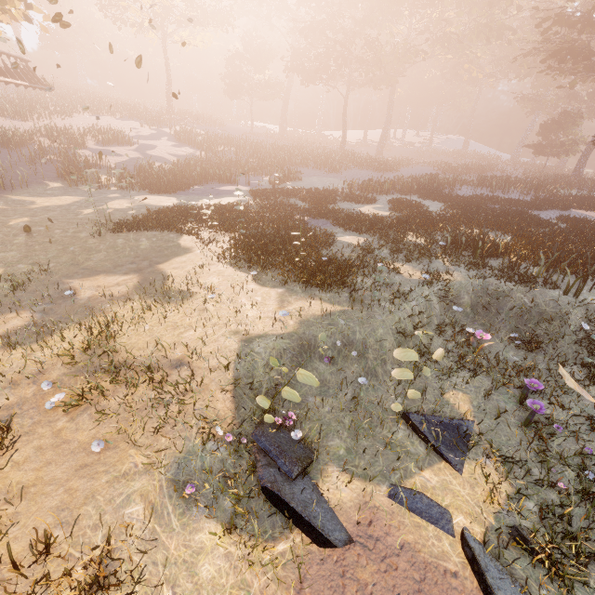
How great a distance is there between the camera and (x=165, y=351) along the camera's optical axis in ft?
21.3

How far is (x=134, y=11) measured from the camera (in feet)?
111

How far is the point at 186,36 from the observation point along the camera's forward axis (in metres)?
42.6

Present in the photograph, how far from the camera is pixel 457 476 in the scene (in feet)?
17.6

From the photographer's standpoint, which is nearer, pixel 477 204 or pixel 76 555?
pixel 76 555

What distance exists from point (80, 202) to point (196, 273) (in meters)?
13.6

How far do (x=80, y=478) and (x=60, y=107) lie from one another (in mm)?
48316

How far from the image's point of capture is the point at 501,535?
457 cm

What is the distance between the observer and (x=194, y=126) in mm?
39156

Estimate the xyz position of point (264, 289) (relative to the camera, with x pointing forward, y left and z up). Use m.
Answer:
(9.15, 1.01, 0.24)

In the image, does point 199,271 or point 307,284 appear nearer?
point 307,284

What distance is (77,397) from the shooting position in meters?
6.23

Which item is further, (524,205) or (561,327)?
(524,205)

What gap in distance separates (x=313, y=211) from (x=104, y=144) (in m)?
24.3

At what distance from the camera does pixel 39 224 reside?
45.3 feet

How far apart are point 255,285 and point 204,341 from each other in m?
2.87

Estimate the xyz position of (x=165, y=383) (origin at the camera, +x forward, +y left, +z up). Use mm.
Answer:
(5828, 2577, -1685)

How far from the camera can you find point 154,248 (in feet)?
39.8

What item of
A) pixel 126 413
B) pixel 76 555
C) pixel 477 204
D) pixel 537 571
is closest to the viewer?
pixel 76 555

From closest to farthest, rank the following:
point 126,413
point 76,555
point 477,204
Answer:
point 76,555 → point 126,413 → point 477,204

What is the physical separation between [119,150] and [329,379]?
31.9 meters

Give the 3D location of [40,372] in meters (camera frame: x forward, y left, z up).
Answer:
(6.38, 5.51, -1.60)

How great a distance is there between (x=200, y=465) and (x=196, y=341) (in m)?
2.80
